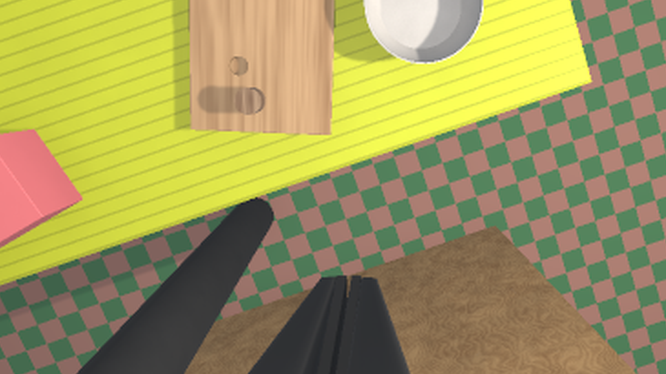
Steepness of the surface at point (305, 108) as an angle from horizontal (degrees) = 0
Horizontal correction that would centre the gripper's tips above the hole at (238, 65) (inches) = 4.2
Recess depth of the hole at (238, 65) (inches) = 0.2
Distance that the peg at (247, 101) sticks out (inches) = 0.8
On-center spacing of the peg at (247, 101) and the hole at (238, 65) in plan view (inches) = 1.1
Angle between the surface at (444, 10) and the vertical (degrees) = 90
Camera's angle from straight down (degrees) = 12
